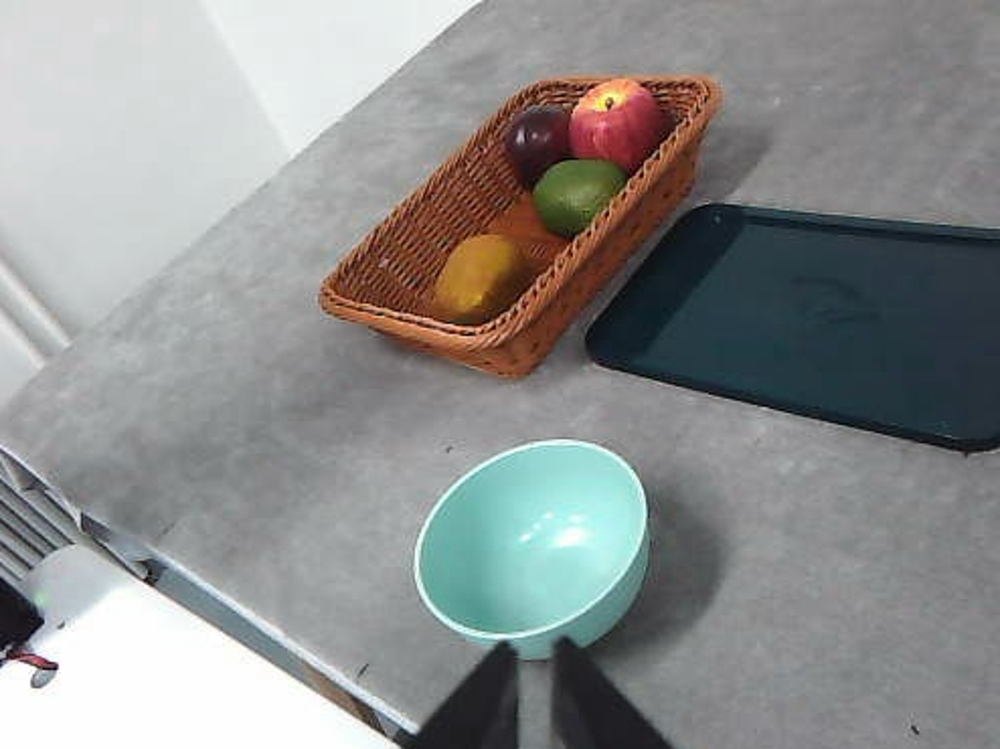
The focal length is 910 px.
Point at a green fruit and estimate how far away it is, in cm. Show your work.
Position in the image: (577, 195)
Edges: (542, 224), (606, 160)
Apparent size = sqrt((606 - 542)^2 + (224 - 160)^2) = 91 px
Real size: about 6.3 cm
Depth = focal length * real size / apparent size = 910 * 6.3 / 91 = 63.0 cm
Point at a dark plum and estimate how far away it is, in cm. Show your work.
Position in the image: (537, 144)
Edges: (509, 157), (567, 128)
Apparent size = sqrt((567 - 509)^2 + (157 - 128)^2) = 65 px
Real size: about 5.1 cm
Depth = focal length * real size / apparent size = 910 * 5.1 / 65 = 71.4 cm
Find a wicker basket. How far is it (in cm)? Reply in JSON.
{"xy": [517, 215], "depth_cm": 73.1}
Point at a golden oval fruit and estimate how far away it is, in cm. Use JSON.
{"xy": [478, 278], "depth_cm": 61.0}
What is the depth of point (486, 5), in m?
1.11
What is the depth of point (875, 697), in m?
0.39
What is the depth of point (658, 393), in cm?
55.9
